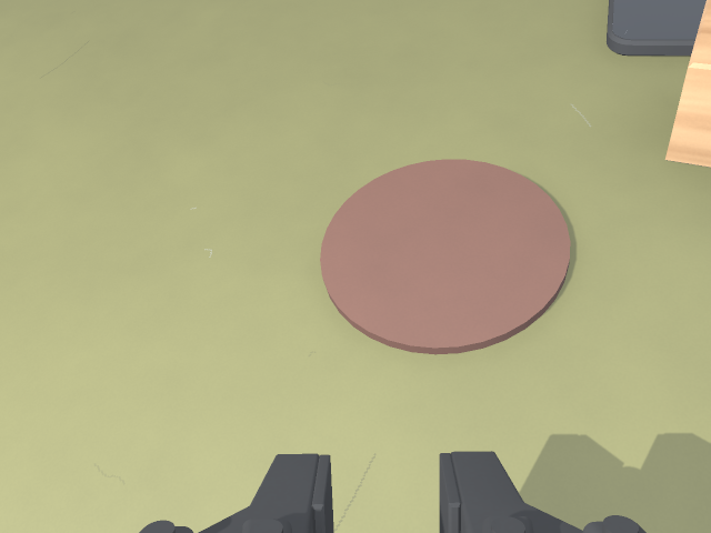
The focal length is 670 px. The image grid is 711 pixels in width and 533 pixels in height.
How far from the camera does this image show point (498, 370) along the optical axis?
0.21 m

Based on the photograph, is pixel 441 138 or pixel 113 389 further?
pixel 441 138

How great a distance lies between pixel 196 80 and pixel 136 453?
20.7 cm

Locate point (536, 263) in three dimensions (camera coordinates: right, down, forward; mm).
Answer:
(63, -1, 233)

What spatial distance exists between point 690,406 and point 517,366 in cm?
5.0

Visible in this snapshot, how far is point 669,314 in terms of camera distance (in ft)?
0.71

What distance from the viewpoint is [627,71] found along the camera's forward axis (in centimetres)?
29.7

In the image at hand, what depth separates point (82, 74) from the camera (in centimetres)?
37.3

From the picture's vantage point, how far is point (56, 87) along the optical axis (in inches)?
14.53

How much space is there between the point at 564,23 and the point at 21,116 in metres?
0.28

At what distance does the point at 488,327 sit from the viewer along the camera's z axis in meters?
0.22

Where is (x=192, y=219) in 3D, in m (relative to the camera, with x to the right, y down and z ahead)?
(-0.069, -0.020, 0.283)

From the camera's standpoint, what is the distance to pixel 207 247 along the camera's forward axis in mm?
271

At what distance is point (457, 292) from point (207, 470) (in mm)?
100

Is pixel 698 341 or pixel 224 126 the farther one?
pixel 224 126

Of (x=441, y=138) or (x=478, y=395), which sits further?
(x=441, y=138)

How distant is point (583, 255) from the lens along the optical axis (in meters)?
0.24

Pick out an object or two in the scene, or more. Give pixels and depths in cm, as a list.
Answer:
- coaster (446, 257): 24.2 cm
